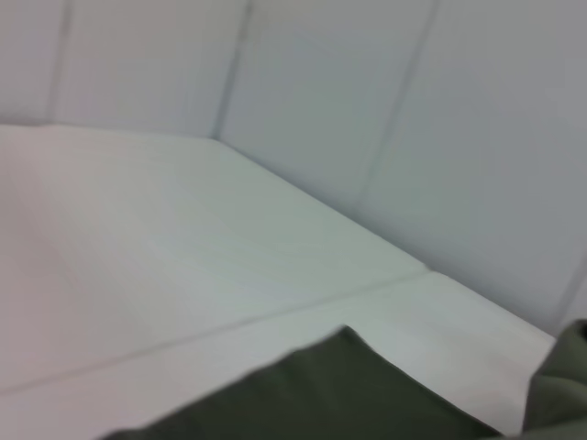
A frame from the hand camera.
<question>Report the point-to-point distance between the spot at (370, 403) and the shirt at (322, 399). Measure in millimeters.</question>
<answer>Close to 49 millimeters.</answer>
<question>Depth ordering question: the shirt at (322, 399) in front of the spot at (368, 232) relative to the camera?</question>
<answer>yep</answer>
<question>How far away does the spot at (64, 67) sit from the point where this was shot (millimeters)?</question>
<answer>Maybe 941 millimeters.</answer>
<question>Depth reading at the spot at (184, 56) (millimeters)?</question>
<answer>The camera is 1104 millimeters from the spot at (184, 56).</answer>
